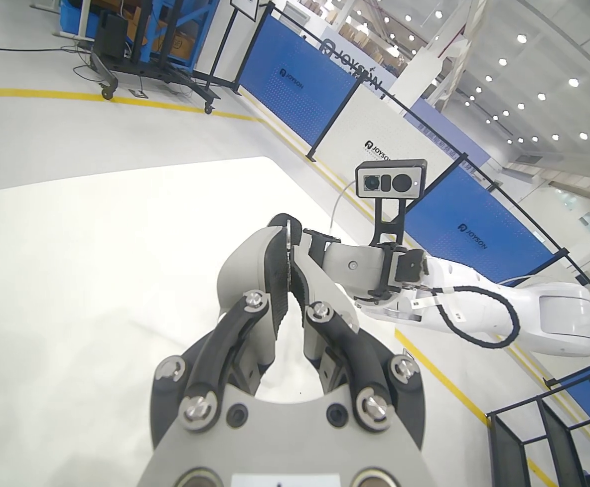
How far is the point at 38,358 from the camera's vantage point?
7.46 inches

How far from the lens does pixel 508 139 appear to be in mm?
5329

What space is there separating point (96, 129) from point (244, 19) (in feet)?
7.873

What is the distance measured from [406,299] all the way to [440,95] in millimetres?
6458

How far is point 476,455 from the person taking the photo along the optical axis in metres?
1.333

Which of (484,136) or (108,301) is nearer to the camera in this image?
(108,301)

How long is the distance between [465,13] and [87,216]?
5561 mm

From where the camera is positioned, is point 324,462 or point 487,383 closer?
point 324,462

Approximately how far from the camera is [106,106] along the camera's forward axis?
1578 mm

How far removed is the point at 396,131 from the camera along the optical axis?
2711 millimetres

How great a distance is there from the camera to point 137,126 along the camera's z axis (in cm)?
162.9

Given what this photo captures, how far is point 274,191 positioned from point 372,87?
155.54 inches

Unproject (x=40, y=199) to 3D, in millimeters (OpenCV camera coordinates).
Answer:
(-318, -55, 275)

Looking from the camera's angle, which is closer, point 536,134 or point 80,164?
point 80,164

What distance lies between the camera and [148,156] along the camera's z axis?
149.5 centimetres

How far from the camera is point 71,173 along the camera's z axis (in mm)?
1107

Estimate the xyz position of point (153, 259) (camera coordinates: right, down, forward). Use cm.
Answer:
(-19.2, 2.2, 31.6)
